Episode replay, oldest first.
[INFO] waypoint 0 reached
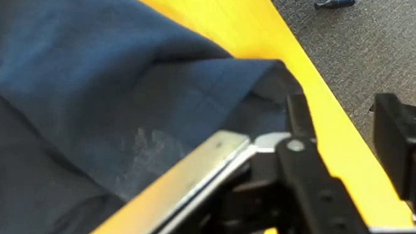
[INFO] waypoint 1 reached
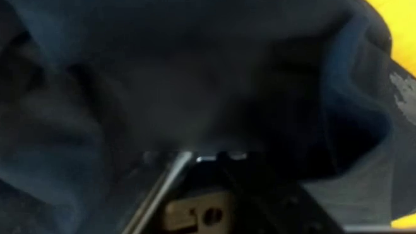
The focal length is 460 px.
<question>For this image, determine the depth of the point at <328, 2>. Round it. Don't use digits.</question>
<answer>Sixteen centimetres</answer>
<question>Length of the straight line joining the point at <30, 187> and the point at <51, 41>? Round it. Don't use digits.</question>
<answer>Five centimetres</answer>
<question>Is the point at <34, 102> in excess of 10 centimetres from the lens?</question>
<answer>Yes</answer>
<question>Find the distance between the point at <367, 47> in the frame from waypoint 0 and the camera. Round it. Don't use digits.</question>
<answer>One hundred twenty-four centimetres</answer>
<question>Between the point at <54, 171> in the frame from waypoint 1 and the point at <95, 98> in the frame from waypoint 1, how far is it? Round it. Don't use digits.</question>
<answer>Three centimetres</answer>
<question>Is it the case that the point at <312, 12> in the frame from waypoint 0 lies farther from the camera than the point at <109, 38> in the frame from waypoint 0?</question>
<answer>Yes</answer>
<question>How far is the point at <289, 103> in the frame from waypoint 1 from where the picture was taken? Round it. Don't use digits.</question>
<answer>Eighteen centimetres</answer>
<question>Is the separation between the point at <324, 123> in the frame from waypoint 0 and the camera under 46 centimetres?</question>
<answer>Yes</answer>
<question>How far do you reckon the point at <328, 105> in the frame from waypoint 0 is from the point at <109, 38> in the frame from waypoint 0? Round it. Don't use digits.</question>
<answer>Fourteen centimetres</answer>
